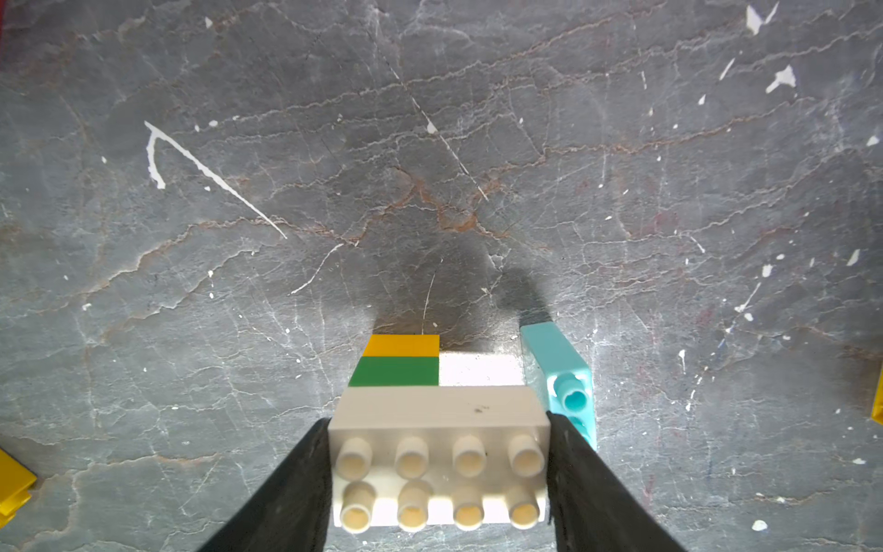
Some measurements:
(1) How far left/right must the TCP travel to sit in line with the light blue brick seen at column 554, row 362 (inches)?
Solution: Right by 1.6 in.
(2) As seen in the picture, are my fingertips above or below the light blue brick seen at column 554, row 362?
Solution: Below.
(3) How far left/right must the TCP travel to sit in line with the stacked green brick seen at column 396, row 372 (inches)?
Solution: Left by 0.7 in.
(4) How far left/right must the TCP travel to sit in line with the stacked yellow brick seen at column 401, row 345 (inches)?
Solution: Left by 0.7 in.
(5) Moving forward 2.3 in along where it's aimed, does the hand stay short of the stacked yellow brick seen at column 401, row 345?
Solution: Nope.
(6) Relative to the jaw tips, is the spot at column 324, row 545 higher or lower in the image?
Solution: Lower.
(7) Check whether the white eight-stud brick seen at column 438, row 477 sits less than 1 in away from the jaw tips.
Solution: Yep.
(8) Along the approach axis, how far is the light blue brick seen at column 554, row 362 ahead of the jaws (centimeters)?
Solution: Roughly 2.0 cm.
